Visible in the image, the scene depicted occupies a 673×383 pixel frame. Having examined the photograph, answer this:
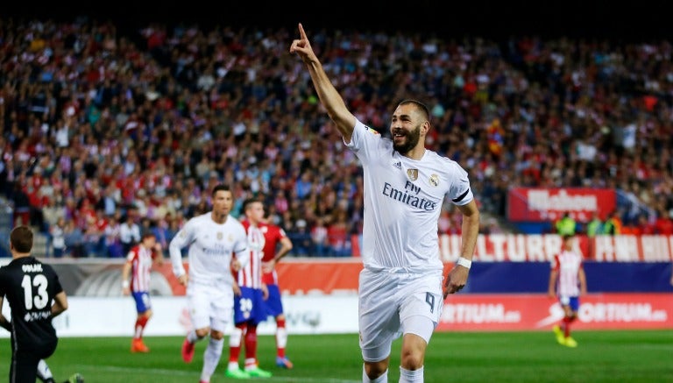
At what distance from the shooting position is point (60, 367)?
1628cm

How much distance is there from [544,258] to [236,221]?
17.6 meters

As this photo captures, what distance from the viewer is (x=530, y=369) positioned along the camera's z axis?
16484mm

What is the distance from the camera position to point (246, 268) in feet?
51.3

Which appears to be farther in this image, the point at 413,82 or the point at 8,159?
the point at 413,82

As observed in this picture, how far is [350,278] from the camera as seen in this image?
85.8ft

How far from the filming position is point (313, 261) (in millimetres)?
25828

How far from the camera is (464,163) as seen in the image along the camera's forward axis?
34.9 metres

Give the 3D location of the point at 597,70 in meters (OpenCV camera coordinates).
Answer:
(9.51, -4.41, 42.59)

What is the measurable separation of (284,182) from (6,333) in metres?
9.73

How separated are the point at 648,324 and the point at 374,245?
20894 mm

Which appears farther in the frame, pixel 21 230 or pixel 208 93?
pixel 208 93

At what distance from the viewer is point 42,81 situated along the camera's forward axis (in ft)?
102

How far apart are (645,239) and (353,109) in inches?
384

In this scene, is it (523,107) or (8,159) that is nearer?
(8,159)

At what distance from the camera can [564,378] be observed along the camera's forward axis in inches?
591

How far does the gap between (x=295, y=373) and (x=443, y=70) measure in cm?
2552

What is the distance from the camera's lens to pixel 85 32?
33812mm

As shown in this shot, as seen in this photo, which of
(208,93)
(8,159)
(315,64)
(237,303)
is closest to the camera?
(315,64)

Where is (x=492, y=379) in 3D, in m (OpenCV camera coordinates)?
(2.02, 2.42, 15.05)

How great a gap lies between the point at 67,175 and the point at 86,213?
1.89 m

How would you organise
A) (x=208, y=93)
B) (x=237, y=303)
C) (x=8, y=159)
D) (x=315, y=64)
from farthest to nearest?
(x=208, y=93) > (x=8, y=159) > (x=237, y=303) > (x=315, y=64)

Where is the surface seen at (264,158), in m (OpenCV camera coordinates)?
(-1.98, -0.91, 31.94)
